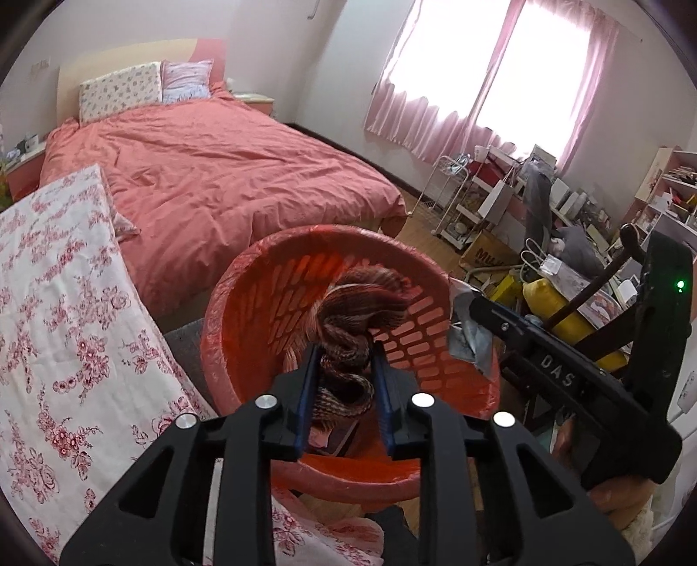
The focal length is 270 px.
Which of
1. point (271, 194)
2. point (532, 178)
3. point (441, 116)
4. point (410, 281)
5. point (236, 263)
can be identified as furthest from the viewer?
point (441, 116)

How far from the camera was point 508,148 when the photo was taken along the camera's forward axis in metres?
1.616

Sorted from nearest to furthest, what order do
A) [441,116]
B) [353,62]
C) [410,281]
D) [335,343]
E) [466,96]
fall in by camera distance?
[335,343] → [410,281] → [466,96] → [441,116] → [353,62]

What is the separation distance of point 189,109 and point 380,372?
6.473 feet

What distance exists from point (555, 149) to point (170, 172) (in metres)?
2.346

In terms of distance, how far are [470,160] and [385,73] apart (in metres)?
1.214

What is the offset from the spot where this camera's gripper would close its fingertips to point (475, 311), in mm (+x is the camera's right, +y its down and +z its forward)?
(90, -16, 42)

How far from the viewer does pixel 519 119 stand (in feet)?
4.755

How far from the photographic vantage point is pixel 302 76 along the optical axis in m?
2.369

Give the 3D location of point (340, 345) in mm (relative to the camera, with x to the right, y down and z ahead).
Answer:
(-3, 26, 112)

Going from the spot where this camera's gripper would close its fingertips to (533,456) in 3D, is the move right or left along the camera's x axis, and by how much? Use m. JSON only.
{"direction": "right", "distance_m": 0.050}

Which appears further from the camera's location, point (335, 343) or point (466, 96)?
point (466, 96)

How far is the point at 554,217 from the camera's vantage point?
4.482 feet

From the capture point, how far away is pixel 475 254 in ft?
5.513

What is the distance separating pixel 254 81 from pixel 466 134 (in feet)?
6.823

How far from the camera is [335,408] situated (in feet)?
0.363

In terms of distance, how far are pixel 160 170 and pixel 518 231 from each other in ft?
6.330

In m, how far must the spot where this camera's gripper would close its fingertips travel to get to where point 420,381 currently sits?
0.253

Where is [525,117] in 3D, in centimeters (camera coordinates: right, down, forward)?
(135.0, -126.8, 141.0)

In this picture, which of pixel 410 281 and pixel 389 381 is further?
pixel 410 281

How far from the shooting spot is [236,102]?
1.539 metres

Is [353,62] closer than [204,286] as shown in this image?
No

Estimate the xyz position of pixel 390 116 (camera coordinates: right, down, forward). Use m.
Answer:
(0.402, -1.554, 2.115)

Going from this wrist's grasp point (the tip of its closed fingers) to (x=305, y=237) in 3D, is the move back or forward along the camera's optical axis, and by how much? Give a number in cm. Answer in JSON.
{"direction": "forward", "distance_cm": 15.5}

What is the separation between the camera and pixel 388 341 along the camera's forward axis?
39.4cm

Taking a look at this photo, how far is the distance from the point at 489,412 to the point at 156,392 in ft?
0.854

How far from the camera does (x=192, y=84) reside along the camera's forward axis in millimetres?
1396
